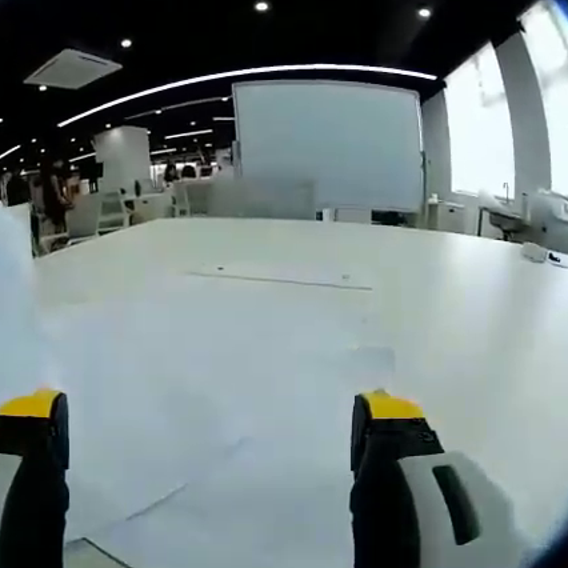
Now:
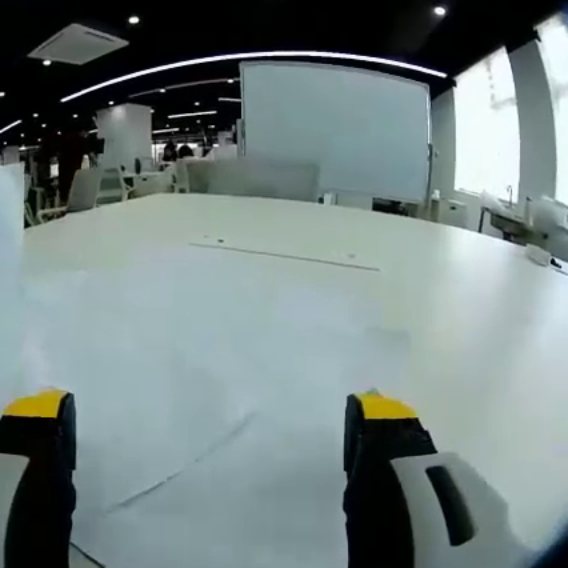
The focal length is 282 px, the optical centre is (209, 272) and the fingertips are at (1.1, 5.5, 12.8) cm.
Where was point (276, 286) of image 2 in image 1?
[274, 311]
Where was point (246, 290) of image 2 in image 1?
[245, 316]
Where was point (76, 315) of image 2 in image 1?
[86, 348]
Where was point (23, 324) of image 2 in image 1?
[34, 356]
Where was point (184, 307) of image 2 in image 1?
[187, 336]
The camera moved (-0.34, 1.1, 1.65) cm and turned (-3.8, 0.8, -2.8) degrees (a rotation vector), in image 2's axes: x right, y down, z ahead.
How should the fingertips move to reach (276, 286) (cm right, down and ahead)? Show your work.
Same point in image 1: (274, 311)
Lens distortion: small
Without the rotation = (274, 311) rotated by (3.8, -0.8, 2.8) degrees = (268, 295)
Shift in y = 295 - 286 = 9 px, too small to triangulate
Depth ≈ 29.2 cm
Right of the camera ≈ 7.1 cm
Down from the camera ≈ 1.5 cm
Offset = (right, down, depth) - fingertips = (7.1, 1.5, 29.2) - (1.1, 5.5, 12.8) = (6.0, -4.0, 16.4) cm
Between the fingers? no
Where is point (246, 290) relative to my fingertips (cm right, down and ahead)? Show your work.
Same point in image 1: (245, 316)
Lens distortion: small
Without the rotation = (245, 316) rotated by (3.8, -0.8, 2.8) degrees = (239, 299)
Shift in y = 299 - 290 = 9 px, too small to triangulate
Depth ≈ 28.2 cm
Right of the camera = (x - centre x) × depth / focal length = (246 - 209) × 28.2 / 282 = 3.7 cm
Down from the camera = (y - centre y) × depth / focal length = (290 - 272) × 28.2 / 282 = 1.8 cm
Offset = (right, down, depth) - fingertips = (3.7, 1.8, 28.2) - (1.1, 5.5, 12.8) = (2.6, -3.7, 15.4) cm
Between the fingers? no
